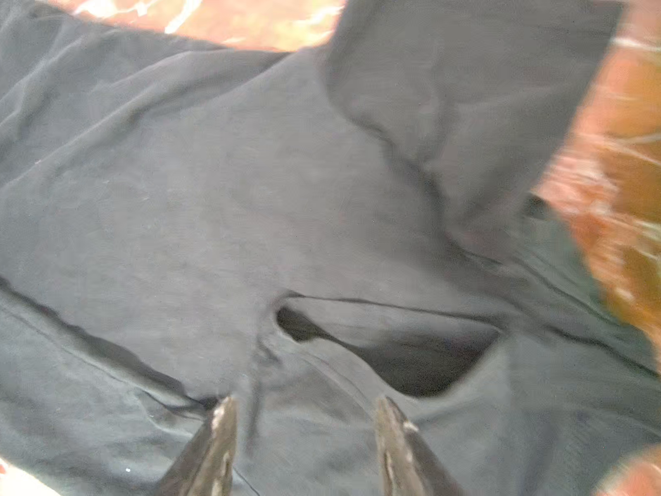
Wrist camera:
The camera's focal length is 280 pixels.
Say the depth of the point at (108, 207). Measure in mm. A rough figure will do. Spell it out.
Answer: Two hundred twenty-five millimetres.
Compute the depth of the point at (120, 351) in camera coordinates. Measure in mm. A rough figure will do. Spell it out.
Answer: Two hundred fifteen millimetres.
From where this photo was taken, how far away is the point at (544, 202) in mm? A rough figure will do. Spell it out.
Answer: Two hundred one millimetres.
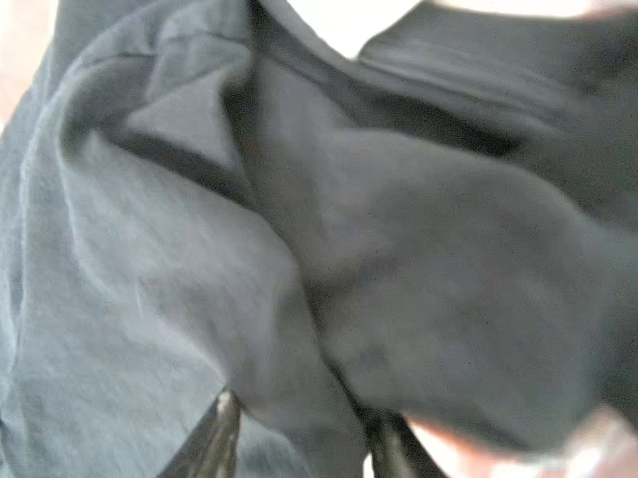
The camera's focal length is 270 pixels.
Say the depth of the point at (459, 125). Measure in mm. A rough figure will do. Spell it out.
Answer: Eighty-two millimetres.
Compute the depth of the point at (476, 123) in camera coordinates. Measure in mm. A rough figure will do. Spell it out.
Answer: Eighty millimetres.
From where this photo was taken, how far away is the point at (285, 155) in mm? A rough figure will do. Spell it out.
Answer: Eighty-four millimetres.
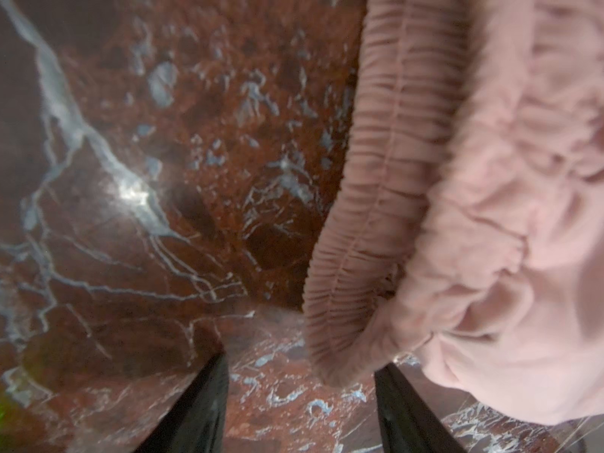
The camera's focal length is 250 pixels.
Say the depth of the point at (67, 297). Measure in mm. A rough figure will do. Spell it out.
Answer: Seventy-four millimetres.
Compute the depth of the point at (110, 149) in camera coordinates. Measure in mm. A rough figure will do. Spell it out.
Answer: Sixty-two millimetres.
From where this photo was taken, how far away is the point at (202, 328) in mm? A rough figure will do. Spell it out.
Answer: Ninety millimetres.
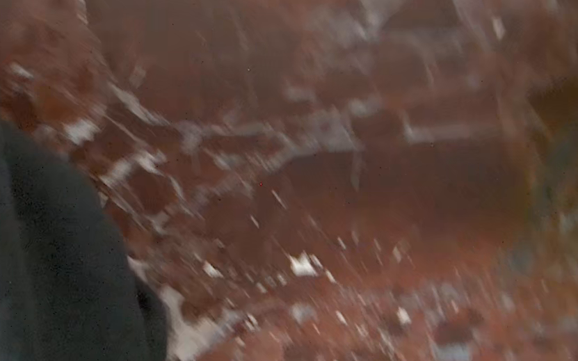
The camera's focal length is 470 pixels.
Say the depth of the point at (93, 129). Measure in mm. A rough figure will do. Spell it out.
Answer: Two hundred eighty-eight millimetres.
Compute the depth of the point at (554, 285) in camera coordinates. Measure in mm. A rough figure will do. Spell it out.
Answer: Two hundred eighty-eight millimetres.
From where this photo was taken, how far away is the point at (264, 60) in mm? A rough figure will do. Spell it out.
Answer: Three hundred one millimetres.
